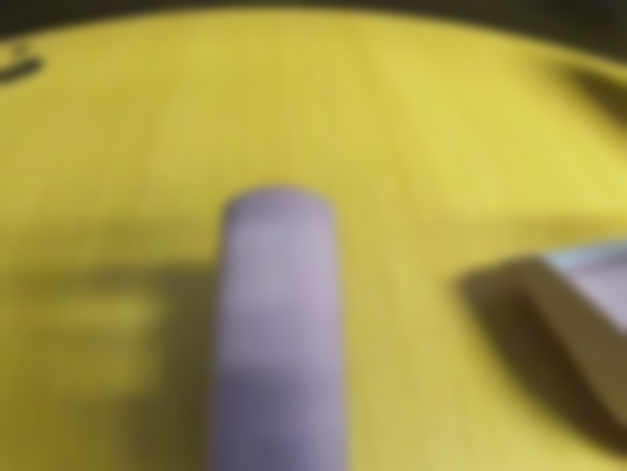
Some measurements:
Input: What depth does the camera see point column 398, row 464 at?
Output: approximately 18 cm
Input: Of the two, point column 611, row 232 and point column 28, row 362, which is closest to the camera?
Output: point column 28, row 362
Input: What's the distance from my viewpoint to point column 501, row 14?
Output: approximately 49 cm
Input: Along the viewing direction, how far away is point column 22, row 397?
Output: approximately 18 cm
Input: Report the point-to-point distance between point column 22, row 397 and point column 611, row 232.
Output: approximately 38 cm
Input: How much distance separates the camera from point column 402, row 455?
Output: approximately 18 cm
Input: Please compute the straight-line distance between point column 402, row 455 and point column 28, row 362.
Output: approximately 19 cm
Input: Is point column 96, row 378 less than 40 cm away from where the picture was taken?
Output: yes
